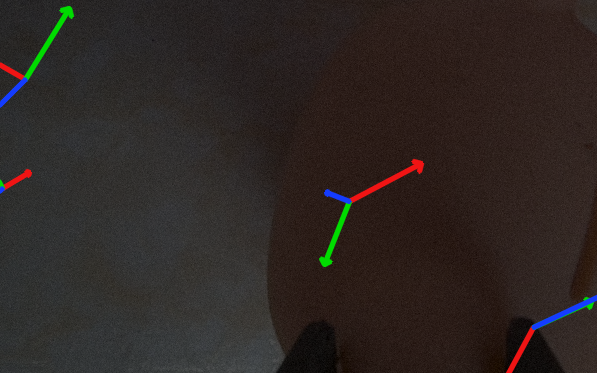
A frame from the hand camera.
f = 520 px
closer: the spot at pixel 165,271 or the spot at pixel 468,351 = spot at pixel 468,351
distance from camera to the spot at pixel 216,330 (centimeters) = 19.8
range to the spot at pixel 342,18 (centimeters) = 18.1
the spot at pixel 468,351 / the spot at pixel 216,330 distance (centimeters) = 12.2
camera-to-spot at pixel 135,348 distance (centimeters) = 19.4
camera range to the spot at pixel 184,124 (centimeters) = 18.1
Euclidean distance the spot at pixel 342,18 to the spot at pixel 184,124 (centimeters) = 6.3
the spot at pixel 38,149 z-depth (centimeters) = 17.6
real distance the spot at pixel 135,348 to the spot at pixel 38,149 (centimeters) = 6.6
